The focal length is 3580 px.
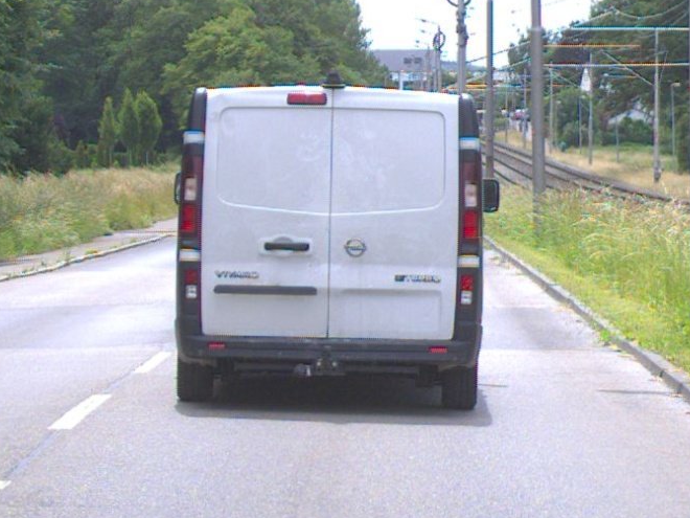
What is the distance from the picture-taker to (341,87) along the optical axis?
20682mm

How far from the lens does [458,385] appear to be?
2113 centimetres

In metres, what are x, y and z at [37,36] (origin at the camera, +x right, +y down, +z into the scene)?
(-6.74, -4.84, 78.43)

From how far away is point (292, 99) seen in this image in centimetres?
2064

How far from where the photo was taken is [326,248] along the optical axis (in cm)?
2054

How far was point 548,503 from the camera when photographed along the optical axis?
634 inches

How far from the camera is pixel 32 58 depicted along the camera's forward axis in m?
74.9

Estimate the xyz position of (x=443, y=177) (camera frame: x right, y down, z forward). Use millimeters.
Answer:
(566, -464, 20596)

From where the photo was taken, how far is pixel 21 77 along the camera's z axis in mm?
77436

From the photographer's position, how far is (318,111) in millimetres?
20620

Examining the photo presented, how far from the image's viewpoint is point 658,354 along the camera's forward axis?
29.3 metres
